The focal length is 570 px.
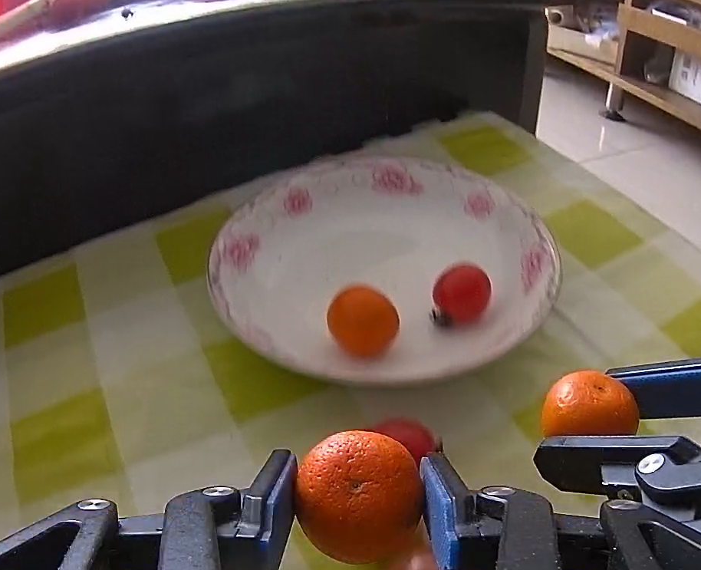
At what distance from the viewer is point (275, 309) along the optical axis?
29.1cm

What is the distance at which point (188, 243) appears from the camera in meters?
0.354

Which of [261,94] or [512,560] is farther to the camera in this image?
[261,94]

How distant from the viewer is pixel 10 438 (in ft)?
0.793

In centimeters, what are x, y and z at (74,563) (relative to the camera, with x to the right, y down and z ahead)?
(-4.2, 4.1, 7.1)

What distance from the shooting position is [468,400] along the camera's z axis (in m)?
0.255

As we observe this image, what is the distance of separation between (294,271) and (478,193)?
0.389 feet

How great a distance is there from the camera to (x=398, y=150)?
42.0 centimetres

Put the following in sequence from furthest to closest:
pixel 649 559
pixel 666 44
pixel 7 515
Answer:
pixel 666 44 > pixel 7 515 > pixel 649 559

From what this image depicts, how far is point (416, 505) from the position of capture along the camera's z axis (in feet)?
0.420

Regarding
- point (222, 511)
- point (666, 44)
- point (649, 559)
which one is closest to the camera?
point (649, 559)

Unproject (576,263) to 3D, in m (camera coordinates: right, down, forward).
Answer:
(0.135, -0.014, 0.325)

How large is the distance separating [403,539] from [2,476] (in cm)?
20.5

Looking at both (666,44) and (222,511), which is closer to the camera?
(222,511)

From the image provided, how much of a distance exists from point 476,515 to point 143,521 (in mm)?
64

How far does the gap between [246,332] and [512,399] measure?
0.413ft

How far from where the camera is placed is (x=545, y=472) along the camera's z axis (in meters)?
0.155

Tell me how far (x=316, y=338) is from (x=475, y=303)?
0.079m

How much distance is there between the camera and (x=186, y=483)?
8.88 inches

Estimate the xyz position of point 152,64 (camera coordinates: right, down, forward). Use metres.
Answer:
(-0.118, -0.134, 0.313)

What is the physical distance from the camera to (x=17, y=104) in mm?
279

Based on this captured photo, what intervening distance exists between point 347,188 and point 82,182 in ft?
0.559

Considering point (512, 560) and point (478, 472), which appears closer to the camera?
point (512, 560)
